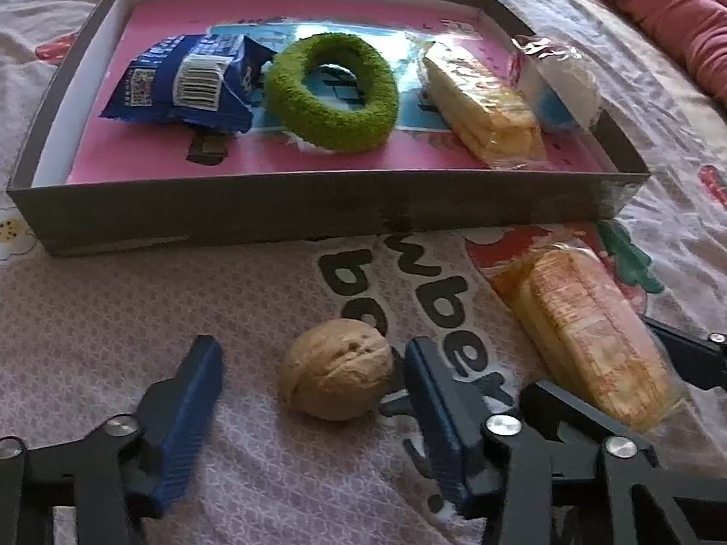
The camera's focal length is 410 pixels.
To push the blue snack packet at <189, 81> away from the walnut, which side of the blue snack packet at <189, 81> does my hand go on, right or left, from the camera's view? right
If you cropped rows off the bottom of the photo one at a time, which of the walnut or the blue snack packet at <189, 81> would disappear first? the walnut
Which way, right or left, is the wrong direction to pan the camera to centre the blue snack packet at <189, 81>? right
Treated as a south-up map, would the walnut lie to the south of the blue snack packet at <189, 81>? no
